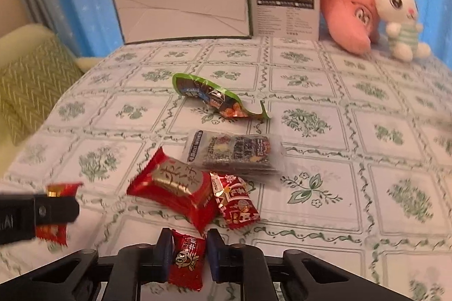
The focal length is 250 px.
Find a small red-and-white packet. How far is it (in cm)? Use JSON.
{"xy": [234, 201], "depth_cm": 16.9}
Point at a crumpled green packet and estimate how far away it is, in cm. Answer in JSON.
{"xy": [214, 96], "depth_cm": 25.4}
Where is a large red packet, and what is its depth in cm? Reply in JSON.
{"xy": [173, 191], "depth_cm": 17.3}
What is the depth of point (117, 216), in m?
0.197
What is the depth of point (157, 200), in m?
0.180
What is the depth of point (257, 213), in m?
0.170
